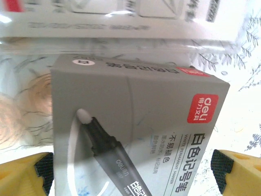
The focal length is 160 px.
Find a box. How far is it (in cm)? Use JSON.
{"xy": [139, 118], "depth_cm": 7.0}
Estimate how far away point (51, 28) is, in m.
0.077
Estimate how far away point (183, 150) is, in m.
0.086
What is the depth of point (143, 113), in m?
0.069
